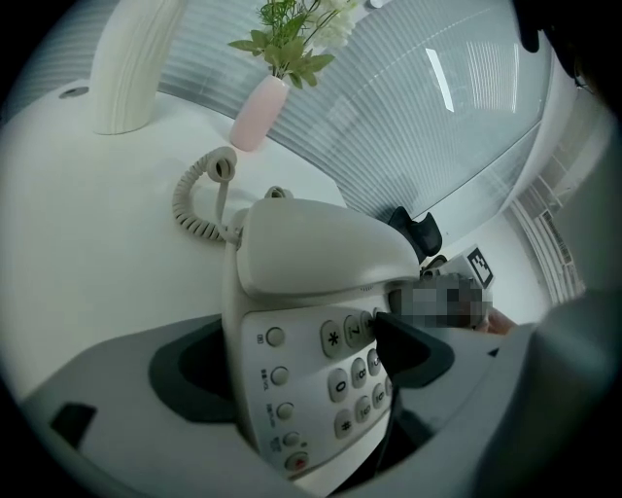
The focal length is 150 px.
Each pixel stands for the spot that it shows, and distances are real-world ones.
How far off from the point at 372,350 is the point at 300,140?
471 mm

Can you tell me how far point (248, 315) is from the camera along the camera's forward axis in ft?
0.231

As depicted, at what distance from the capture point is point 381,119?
33.6cm

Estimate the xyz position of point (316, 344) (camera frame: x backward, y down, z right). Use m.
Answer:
(-0.084, 0.062, 0.002)

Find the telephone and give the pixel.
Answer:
(311, 291)

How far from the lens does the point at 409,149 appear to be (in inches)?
17.54

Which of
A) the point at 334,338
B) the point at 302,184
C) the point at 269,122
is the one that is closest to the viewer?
the point at 334,338

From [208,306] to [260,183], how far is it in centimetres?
17.8

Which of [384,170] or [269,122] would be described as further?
[384,170]

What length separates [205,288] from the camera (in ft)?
0.316

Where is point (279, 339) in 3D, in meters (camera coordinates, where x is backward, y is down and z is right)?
(-0.073, 0.052, -0.019)

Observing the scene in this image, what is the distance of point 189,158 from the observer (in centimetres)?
13.1

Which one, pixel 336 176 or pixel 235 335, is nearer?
pixel 235 335

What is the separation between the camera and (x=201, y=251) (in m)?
0.106

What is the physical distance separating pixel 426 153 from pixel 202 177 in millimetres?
759

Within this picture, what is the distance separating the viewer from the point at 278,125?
0.306m

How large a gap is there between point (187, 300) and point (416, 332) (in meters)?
0.155

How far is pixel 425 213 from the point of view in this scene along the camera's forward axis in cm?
90.6
